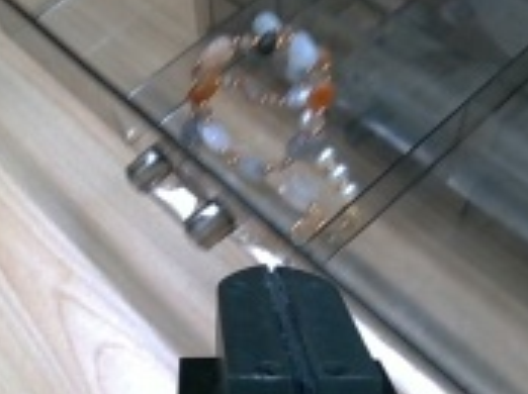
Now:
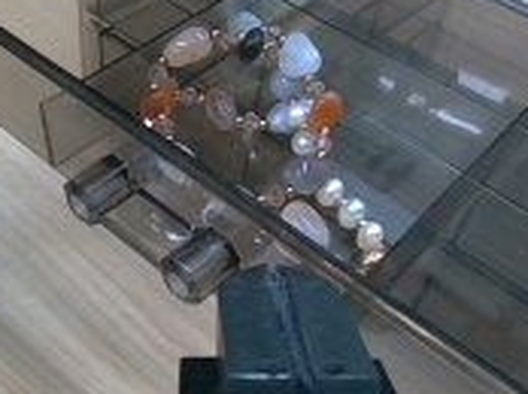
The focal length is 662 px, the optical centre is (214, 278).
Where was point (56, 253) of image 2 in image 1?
hidden
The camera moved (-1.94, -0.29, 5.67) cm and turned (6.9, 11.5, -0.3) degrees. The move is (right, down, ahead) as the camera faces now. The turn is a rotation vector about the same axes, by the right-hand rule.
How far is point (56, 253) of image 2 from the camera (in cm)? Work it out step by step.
Match in image 1: hidden, so can't triangulate
Estimated depth ≈ 21.7 cm
